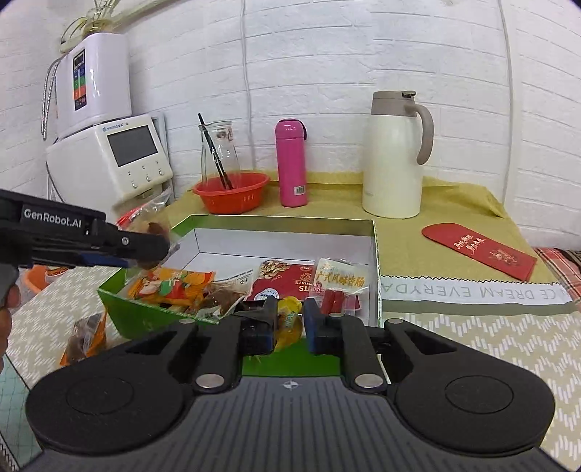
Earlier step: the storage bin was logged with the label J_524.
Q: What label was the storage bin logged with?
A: The storage bin was logged with the label J_524.
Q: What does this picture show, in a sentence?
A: It shows a black robot gripper in front of a box of packaged items on a table, with a jug, a bottle and other household things behind it.
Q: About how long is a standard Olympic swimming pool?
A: 50 metres
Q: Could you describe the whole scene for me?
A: A black gripper reaches toward an open green and white box filled with colourful packets on a patterned tablecloth. Behind it are a red bowl, a pink bottle, a tall white jug and a white device with a dark screen, all in front of a white brick wall. Another dark robotic arm comes in from the left, near a few more wrapped items.
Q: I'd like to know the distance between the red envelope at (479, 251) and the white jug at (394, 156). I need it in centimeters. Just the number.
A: 24.1
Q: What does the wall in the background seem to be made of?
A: White-painted brick
